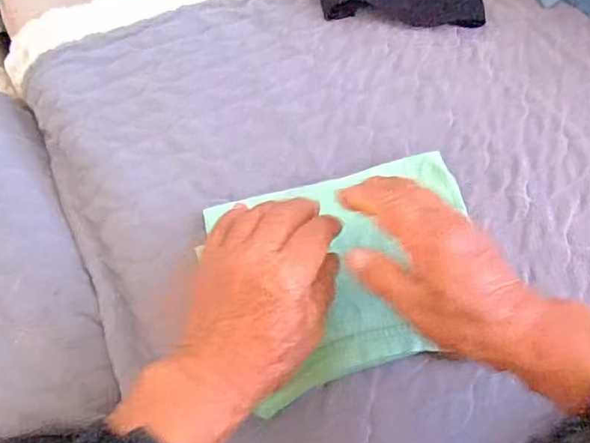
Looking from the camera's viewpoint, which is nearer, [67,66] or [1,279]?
[1,279]

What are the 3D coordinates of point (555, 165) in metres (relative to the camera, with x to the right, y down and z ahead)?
(0.225, -0.048, 0.446)

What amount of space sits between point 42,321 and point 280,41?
322mm

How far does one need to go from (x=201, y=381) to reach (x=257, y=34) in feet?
1.200

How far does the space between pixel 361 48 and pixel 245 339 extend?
33.5 centimetres

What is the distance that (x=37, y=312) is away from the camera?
16.65 inches

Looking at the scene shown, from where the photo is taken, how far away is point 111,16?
540 millimetres

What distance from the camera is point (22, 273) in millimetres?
441

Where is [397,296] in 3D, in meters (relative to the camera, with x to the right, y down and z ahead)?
(0.056, 0.041, 0.286)

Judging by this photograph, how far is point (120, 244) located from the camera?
1.457 ft

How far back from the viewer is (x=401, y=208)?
0.963ft

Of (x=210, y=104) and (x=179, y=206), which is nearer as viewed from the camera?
(x=179, y=206)

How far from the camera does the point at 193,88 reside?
1.638 feet

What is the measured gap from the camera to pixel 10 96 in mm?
545

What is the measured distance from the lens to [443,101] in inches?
19.09

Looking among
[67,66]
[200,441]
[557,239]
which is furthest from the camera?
[67,66]

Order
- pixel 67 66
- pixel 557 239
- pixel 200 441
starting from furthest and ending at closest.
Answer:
pixel 67 66
pixel 557 239
pixel 200 441

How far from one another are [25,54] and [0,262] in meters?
0.207

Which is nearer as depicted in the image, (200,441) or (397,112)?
(200,441)

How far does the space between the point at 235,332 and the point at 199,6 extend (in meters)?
0.380

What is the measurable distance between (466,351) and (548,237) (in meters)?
0.189

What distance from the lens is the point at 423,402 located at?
35.9 centimetres

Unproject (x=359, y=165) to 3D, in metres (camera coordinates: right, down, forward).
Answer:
(0.056, -0.047, 0.451)
